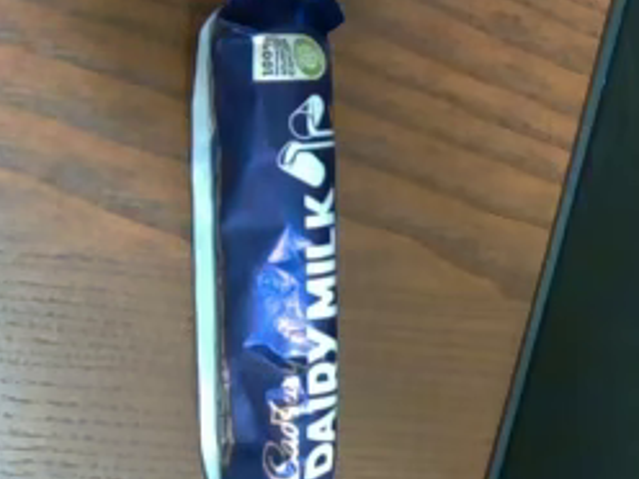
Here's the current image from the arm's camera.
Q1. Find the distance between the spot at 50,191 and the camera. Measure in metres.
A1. approximately 0.202 metres

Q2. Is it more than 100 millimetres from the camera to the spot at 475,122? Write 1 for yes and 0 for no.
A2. 1

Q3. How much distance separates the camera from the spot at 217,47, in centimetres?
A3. approximately 18.7 centimetres

